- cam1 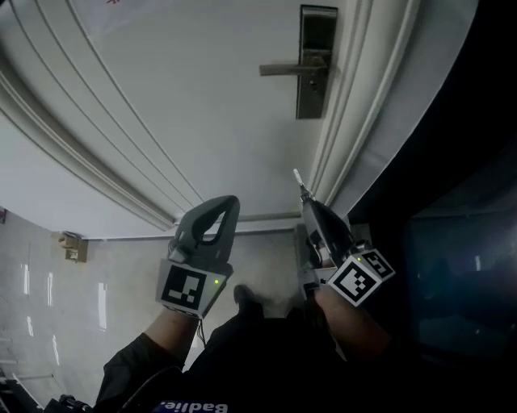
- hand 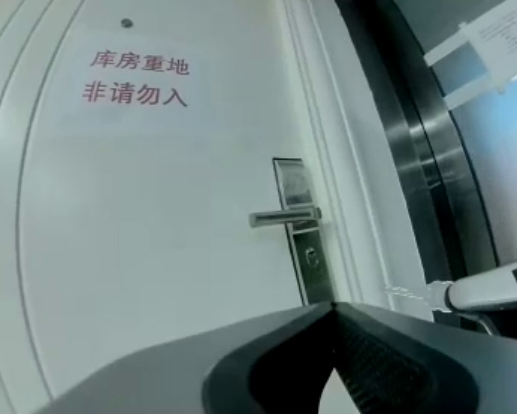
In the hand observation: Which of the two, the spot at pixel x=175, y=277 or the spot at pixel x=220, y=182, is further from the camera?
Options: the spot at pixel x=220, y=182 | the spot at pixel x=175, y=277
the spot at pixel x=220, y=182
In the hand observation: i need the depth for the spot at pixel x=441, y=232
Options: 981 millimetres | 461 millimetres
461 millimetres
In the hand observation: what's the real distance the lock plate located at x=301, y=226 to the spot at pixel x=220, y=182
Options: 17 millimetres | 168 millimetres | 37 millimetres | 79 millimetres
168 millimetres
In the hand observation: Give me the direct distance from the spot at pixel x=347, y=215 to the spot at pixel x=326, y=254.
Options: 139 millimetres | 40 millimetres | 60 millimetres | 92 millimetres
92 millimetres
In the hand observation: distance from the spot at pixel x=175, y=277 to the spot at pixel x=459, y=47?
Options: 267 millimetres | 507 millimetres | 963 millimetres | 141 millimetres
963 millimetres
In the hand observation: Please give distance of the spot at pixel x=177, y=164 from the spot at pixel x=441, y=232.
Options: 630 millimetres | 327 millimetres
630 millimetres
